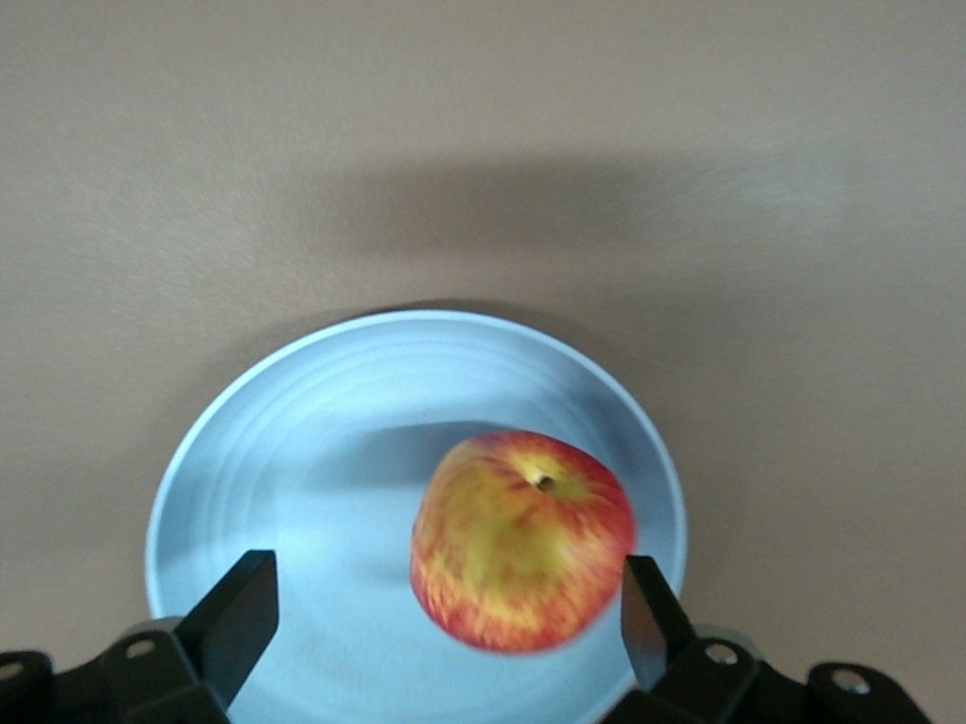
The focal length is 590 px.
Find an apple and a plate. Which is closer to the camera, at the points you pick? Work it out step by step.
Apple: pixel (521, 537), depth: about 16.2 cm
Plate: pixel (272, 454), depth: about 21.2 cm
Comparison: 16.2 < 21.2
Closer: apple
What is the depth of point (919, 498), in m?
0.26
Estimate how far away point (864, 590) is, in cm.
27.0
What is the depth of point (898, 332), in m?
0.24
